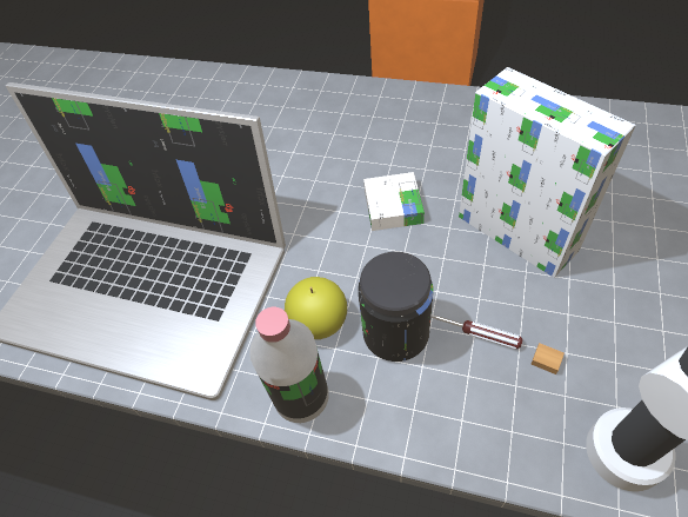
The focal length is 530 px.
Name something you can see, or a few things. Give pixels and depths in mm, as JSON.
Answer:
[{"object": "box", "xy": [393, 201], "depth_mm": 765}, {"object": "jar", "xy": [395, 305], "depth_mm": 553}, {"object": "laptop", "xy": [148, 239], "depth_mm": 781}, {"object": "bottle", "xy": [288, 366], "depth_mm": 509}]

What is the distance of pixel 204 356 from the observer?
26.07 inches

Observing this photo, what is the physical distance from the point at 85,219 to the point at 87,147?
14.3 centimetres

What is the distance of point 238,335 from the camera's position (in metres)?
0.676

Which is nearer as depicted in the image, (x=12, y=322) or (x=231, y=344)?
(x=231, y=344)

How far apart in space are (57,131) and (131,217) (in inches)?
6.09

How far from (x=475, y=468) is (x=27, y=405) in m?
1.355

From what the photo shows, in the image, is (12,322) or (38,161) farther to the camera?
(38,161)

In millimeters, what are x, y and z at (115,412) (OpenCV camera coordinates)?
(-608, 411, 1427)

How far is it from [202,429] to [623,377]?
495 millimetres

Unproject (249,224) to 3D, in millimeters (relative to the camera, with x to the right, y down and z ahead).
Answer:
(-129, -46, 733)

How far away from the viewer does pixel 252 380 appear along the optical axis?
65.0 cm

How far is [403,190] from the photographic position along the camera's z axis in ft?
2.548

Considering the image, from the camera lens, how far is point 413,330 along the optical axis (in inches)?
23.09

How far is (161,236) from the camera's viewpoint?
783 mm

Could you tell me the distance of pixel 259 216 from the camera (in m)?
0.714

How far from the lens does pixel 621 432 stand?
0.515 meters
